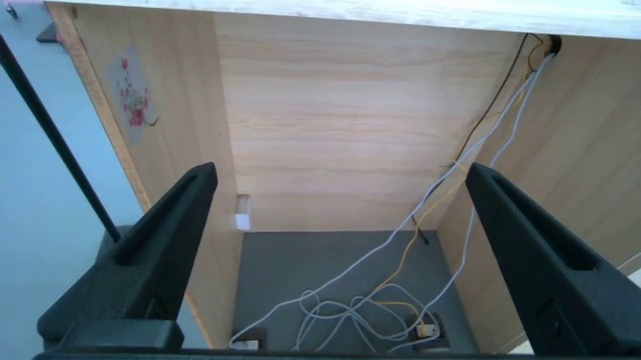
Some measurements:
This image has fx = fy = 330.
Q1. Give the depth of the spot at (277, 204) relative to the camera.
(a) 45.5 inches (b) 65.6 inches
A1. (a)

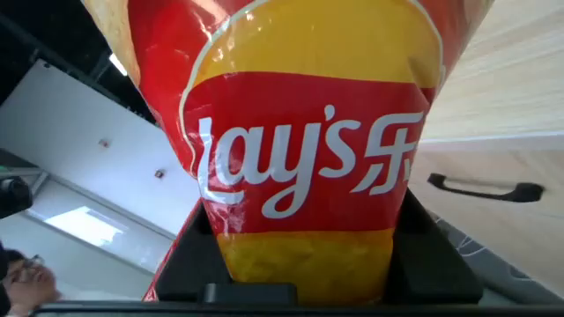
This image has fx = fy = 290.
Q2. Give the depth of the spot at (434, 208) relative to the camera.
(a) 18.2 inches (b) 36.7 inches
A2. (a)

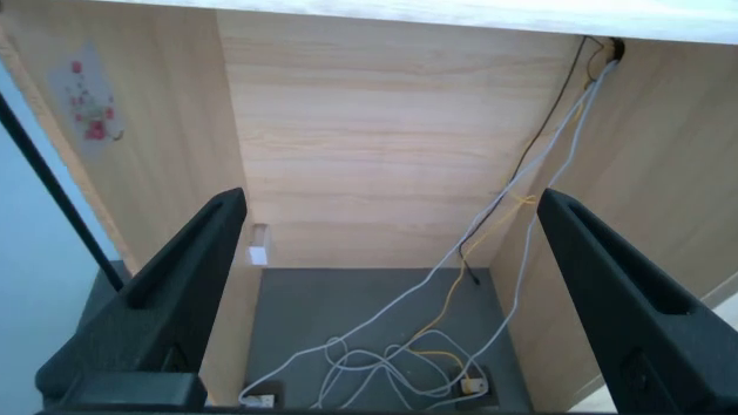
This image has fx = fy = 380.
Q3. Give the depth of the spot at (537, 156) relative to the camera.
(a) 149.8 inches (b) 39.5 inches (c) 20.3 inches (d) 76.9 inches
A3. (b)

